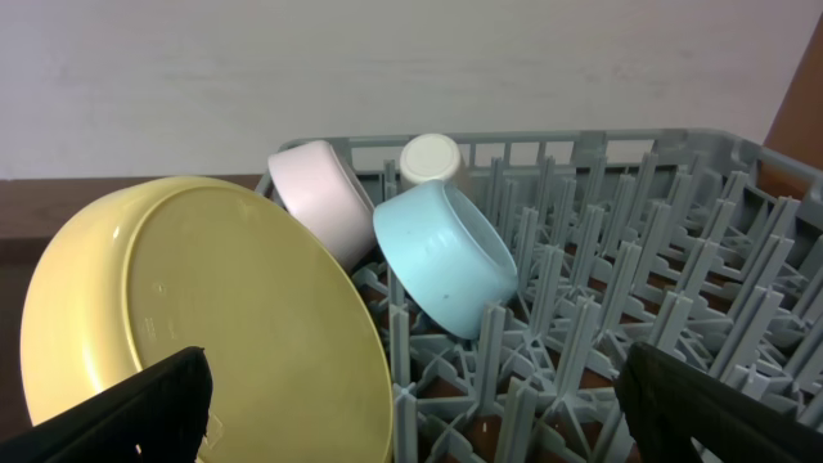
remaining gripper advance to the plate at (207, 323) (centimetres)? 5.1 centimetres
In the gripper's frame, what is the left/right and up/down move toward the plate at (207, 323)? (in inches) 2.9 inches to the left, 0.9 inches down
